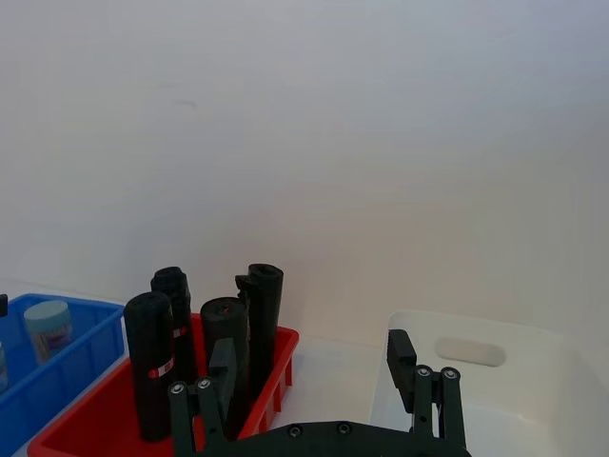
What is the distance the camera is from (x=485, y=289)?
0.499 metres

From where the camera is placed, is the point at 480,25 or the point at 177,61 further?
the point at 177,61

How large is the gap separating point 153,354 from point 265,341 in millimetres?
129

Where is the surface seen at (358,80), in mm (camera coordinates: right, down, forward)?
(68, -182, 457)

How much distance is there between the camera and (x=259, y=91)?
50.0 centimetres

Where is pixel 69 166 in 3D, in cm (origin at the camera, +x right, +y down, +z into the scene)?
(-39.4, -10.7, 62.9)

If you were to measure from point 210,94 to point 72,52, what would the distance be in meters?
0.235

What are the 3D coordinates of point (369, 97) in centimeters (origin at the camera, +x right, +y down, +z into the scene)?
(8.2, -16.2, 46.0)

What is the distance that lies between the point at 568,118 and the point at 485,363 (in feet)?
0.950

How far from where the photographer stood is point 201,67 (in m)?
0.512

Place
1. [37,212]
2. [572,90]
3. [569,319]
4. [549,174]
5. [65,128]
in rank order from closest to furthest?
[572,90] → [549,174] → [569,319] → [65,128] → [37,212]

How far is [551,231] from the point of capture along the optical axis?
44.8 cm

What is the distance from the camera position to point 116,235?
65.2 cm

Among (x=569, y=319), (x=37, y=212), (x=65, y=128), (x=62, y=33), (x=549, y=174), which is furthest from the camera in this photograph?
(x=37, y=212)

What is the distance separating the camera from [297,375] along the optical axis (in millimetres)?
517

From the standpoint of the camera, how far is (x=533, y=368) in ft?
1.371

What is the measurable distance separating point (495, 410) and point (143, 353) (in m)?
0.399

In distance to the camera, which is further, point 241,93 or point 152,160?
point 152,160

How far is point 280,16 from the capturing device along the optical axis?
18.13 inches

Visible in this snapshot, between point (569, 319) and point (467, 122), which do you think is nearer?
point (467, 122)

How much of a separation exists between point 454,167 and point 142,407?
0.446m

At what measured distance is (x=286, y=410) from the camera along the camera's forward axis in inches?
18.02

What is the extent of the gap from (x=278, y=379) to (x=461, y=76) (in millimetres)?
396
